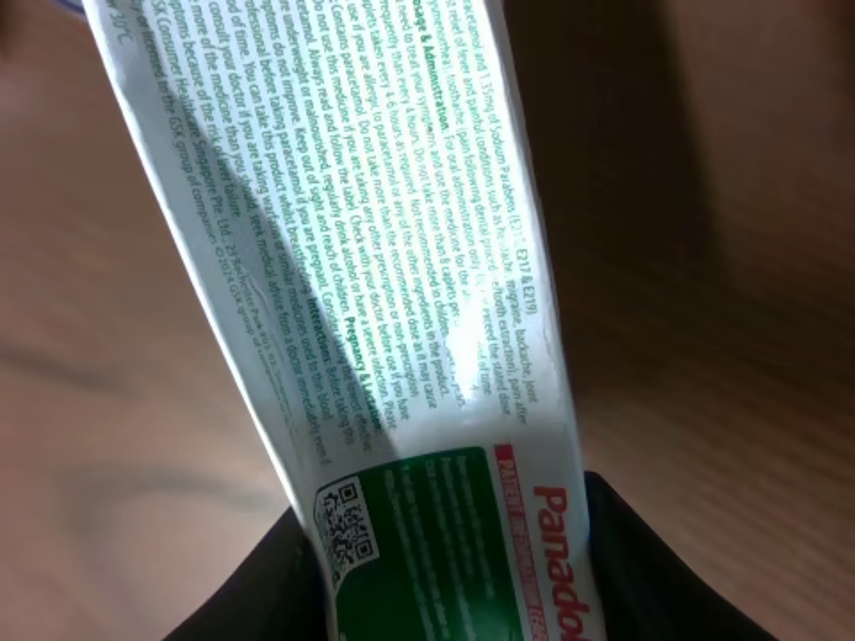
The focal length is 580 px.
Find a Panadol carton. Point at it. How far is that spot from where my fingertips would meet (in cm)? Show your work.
Where the fingertips would meet: at (442, 530), depth ≈ 9.5 cm
Panadol carton: at (396, 267), depth ≈ 7.6 cm
Ahead = object depth - fingertip depth = 7.6 - 9.5 = -1.9 cm
Right of the fingertips ≈ -0.6 cm
Down from the fingertips ≈ -4.1 cm
Total distance = √(ahead² + right² + down²) = √((-1.9)² + (-0.6)² + (-4.1)²) = 4.6 cm
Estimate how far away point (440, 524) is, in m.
0.079
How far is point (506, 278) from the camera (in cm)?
7.6
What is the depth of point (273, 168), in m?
0.073
